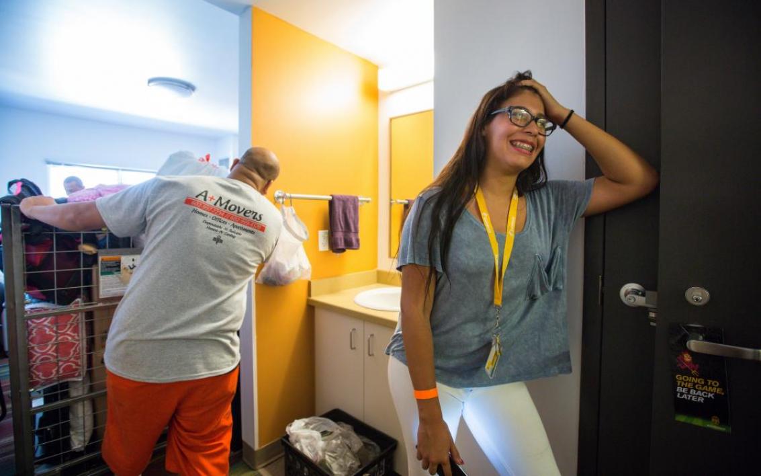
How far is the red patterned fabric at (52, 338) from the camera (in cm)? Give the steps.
Edges: (48, 303), (48, 386)
Actual size: about 33.4 cm
Size in the image = 386 - 303 = 83 px
Focal length: about 340 px
Depth = focal length * actual size / size in the image = 340 * 33.4 / 83 = 136.8 cm
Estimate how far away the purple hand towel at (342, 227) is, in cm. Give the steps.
Edges: (341, 194), (342, 252)
Actual size: about 35.7 cm
Size in the image = sqrt((342 - 341)^2 + (252 - 194)^2) = 58 px
Depth = focal length * actual size / size in the image = 340 * 35.7 / 58 = 209.3 cm
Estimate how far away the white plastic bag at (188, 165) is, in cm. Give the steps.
Edges: (157, 170), (228, 171)
Actual size: about 31.0 cm
Size in the image = sqrt((228 - 157)^2 + (171 - 170)^2) = 71 px
Depth = focal length * actual size / size in the image = 340 * 31.0 / 71 = 148.5 cm
